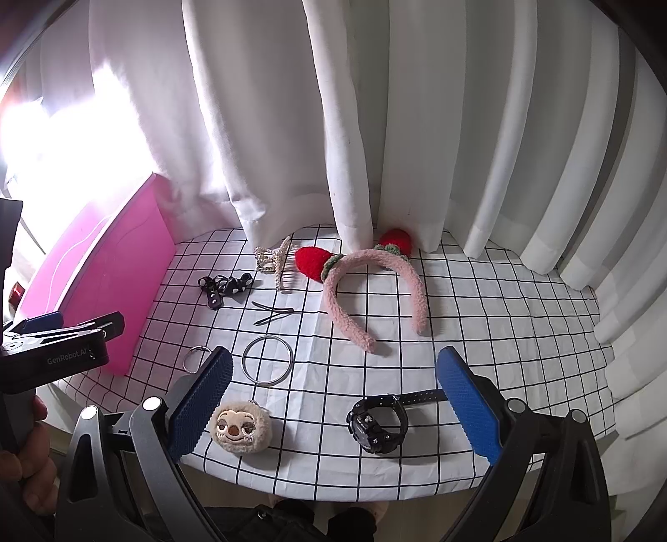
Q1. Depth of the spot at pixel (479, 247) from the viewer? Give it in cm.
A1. The spot at pixel (479, 247) appears at a camera distance of 39.6cm.

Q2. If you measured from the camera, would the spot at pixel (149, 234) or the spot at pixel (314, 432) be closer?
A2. When the spot at pixel (149, 234) and the spot at pixel (314, 432) are compared by distance to the camera, the closer is the spot at pixel (314, 432).

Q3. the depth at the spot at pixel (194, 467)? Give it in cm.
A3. Along the camera's viewing axis, the spot at pixel (194, 467) is 23.0cm out.

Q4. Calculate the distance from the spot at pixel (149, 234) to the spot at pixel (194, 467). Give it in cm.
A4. Measured in 3D, the distance from the spot at pixel (149, 234) to the spot at pixel (194, 467) is 39.3cm.

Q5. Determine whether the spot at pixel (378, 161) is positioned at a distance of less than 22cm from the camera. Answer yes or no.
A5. no

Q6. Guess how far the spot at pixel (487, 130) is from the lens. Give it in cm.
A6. The spot at pixel (487, 130) appears at a camera distance of 27.3cm.

